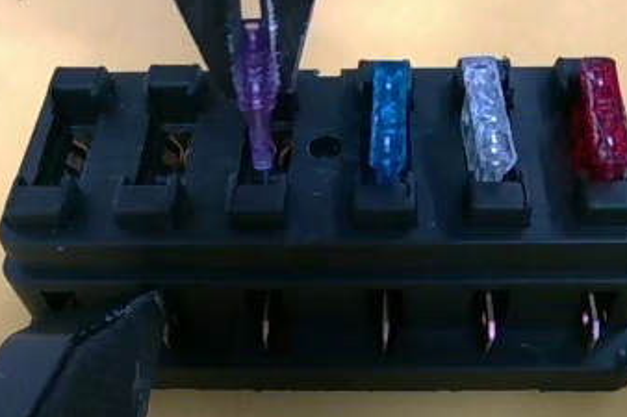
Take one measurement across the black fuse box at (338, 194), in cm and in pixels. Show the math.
Actual span ≈ 4.7 cm
Edge pixels: (338, 76), (338, 388)
Span in the image = 388 − 76 = 312 px
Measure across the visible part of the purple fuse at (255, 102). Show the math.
Actual span ≈ 2.0 cm
Edge pixels: (255, 19), (255, 169)
Span in the image = 169 − 19 = 150 px
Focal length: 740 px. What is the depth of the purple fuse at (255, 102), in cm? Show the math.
Depth = focal length × actual span ÷ span in the image = 740 × 2.0 ÷ 150 = 9.9 cm
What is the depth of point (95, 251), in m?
0.10
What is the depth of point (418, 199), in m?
0.10
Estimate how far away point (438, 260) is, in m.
0.10
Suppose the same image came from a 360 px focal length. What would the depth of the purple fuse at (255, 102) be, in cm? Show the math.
Depth = focal length × actual span ÷ span in the image = 360 × 2.0 ÷ 150 = 4.8 cm
